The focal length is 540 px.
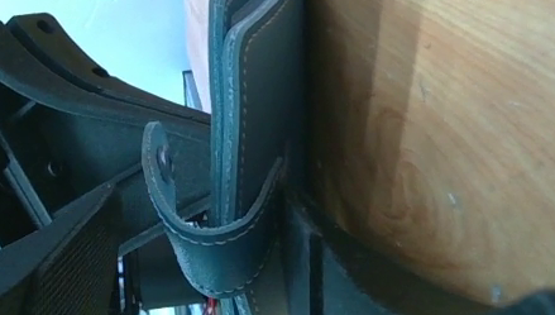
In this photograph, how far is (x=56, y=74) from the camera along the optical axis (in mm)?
198

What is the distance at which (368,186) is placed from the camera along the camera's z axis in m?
0.130

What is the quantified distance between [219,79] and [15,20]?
0.130m

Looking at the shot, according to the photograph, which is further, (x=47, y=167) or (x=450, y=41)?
(x=47, y=167)

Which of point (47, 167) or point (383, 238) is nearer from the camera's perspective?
point (383, 238)

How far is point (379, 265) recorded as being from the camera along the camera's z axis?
94 mm

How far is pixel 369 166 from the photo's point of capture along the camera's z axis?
0.421ft

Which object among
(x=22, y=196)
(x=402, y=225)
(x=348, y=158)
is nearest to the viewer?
(x=402, y=225)

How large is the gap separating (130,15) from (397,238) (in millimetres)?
591

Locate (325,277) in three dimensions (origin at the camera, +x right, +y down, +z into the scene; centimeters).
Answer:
(0.8, 2.1, 9.6)

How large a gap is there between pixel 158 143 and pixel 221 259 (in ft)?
0.158

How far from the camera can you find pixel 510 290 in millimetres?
82

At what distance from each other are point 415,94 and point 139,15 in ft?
1.950

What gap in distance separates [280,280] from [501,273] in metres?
0.073

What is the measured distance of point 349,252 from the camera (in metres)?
0.099

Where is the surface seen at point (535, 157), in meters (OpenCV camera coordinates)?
(0.033, 0.000, 0.074)

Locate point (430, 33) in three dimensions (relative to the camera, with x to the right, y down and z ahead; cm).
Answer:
(2.6, -2.1, 9.5)

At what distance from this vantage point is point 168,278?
1.320ft

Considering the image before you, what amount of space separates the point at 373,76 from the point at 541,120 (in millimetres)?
52

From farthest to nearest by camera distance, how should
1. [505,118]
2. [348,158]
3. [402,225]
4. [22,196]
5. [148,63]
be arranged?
[148,63]
[22,196]
[348,158]
[402,225]
[505,118]

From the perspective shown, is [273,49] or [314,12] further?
[314,12]

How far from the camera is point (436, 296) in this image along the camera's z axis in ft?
0.257

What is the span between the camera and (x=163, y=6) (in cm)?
64.3
